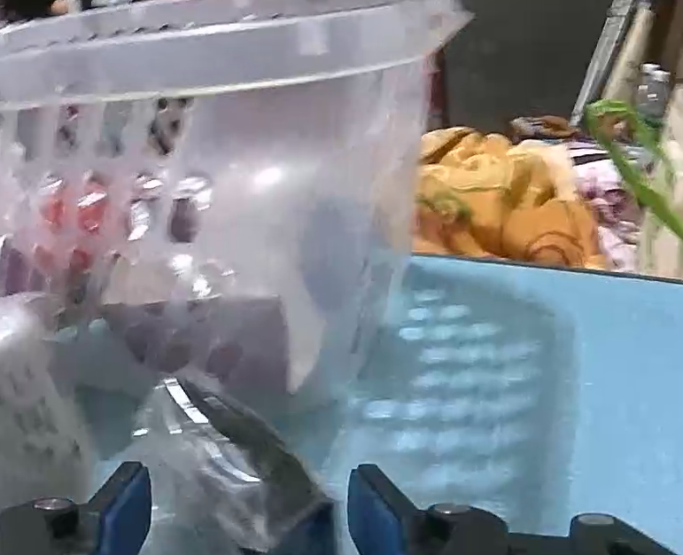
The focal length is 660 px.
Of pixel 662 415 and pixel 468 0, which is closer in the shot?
pixel 662 415

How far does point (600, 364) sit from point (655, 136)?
0.499 meters

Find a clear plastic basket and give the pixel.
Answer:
(116, 58)

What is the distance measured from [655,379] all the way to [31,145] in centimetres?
22.5

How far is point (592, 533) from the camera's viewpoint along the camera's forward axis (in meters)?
0.087

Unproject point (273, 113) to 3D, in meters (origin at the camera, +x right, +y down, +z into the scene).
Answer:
(-0.016, -0.040, 0.158)

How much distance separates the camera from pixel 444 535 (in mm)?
93

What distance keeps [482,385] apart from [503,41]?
241.0 centimetres

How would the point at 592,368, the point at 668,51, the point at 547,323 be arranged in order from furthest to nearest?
the point at 668,51 > the point at 547,323 > the point at 592,368

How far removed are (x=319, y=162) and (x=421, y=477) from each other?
0.095 metres

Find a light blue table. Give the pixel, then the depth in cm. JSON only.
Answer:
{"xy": [611, 404], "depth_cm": 21.2}

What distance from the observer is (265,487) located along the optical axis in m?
0.127

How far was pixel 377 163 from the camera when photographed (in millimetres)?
204

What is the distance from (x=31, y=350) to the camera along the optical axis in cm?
14.2

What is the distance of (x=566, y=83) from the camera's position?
2374 mm

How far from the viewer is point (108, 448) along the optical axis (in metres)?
0.202

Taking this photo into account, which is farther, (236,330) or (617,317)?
(617,317)

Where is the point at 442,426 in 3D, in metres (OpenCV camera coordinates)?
(0.033, 0.047, 0.208)

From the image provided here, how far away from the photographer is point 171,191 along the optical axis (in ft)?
0.569
